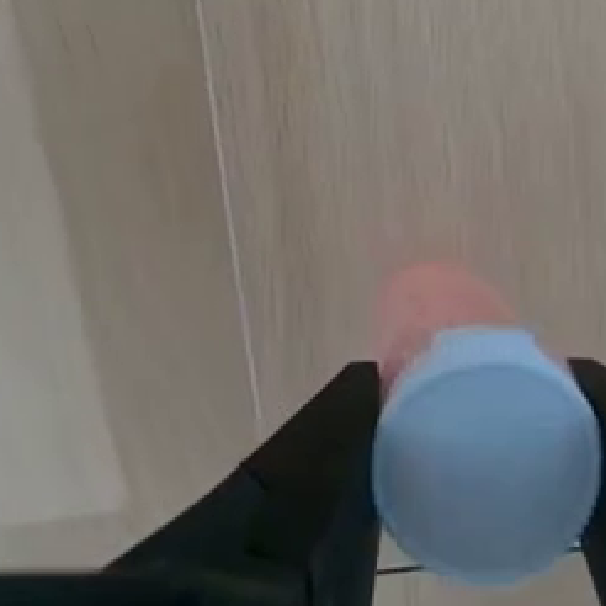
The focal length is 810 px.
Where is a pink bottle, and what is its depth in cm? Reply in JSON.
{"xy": [466, 432], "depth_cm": 8.8}
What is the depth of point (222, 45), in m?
0.14
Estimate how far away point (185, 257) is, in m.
0.20
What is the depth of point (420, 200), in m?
0.15
